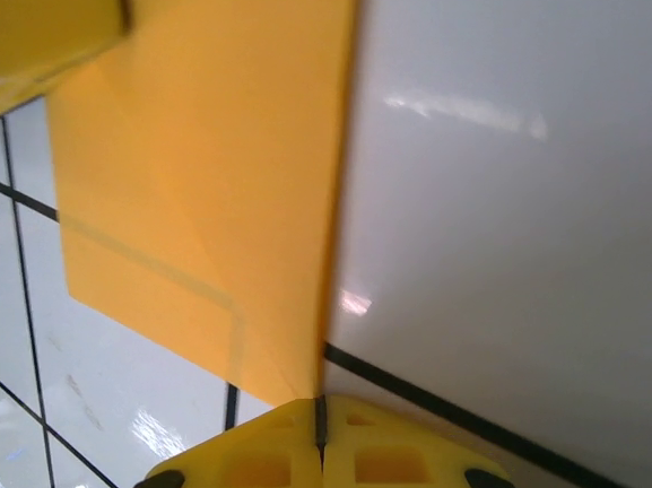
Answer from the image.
Question: How far from the camera would you say the spot at pixel <102, 324> is?
Answer: Roughly 5.3 inches

Question: How far from the camera would you say the spot at pixel <234, 238> is?
Answer: Roughly 3.7 inches

Question: How far from the camera would you say the spot at pixel <141, 154> is?
Answer: Roughly 4.1 inches

Question: How far from the camera would you say the spot at pixel <277, 226> is?
Answer: Roughly 3.5 inches

Question: How far from the camera would you say the spot at pixel <481, 146> is?
Answer: Roughly 2.6 inches

